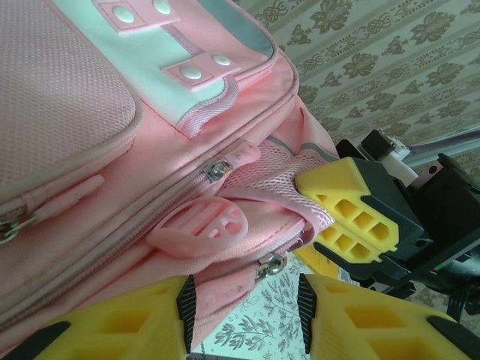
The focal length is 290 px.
how far to the bag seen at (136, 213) from the fingertips
Use inches.
Answer: Roughly 2.4 inches
How far does the hand need to go straight ahead to be even with the zipper seen at (245, 153) (inches)?
Answer: Roughly 3.6 inches
How far is the zipper seen at (245, 153) from the tool's pointing line, up or down, in the wrist camera image (inches)?
Answer: Up by 0.4 inches
